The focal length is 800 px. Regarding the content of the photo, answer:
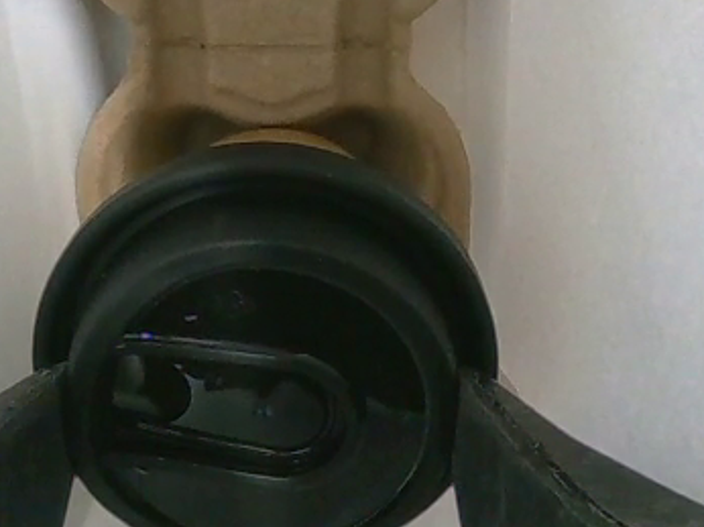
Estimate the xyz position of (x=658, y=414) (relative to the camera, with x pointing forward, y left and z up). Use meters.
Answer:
(0.258, -0.096, -0.048)

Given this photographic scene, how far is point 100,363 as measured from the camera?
0.436 feet

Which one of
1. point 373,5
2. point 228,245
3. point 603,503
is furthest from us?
point 373,5

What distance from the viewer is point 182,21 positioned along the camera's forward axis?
171 millimetres

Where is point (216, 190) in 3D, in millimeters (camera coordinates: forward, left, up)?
(138, 24, 13)

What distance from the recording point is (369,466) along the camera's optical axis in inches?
5.66

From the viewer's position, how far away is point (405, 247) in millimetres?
143

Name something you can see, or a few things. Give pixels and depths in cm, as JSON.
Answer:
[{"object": "round black lid", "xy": [265, 361], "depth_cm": 13.4}, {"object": "brown pulp carrier", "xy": [271, 7], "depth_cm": 16.8}]

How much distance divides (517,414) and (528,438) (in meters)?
0.01

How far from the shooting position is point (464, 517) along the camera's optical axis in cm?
13.6

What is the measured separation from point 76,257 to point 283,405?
0.150 feet

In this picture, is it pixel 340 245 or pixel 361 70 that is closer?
pixel 340 245

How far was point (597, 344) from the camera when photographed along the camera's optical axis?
249 mm

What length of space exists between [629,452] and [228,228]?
0.591ft

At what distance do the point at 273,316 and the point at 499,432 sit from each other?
0.04 metres

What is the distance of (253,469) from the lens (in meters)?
0.14

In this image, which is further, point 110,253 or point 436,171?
point 436,171

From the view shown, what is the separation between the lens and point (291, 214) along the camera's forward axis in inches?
5.31
